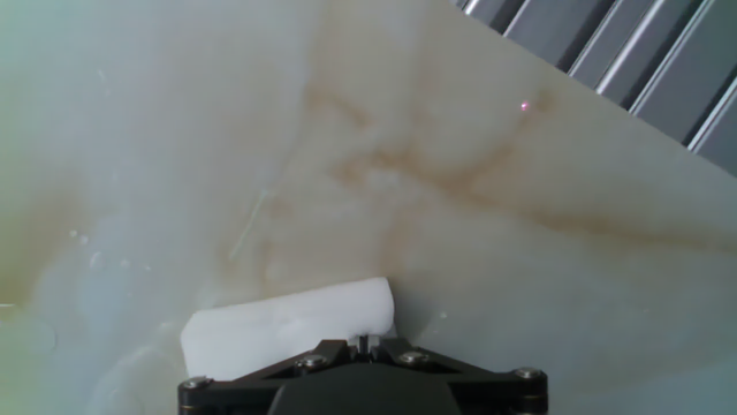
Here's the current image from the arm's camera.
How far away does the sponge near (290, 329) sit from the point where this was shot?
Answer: Roughly 22.9 cm
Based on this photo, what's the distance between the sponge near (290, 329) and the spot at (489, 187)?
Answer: Roughly 12.3 cm
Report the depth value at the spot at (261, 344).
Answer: Roughly 22.6 cm
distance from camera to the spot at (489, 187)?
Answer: Roughly 27.0 cm
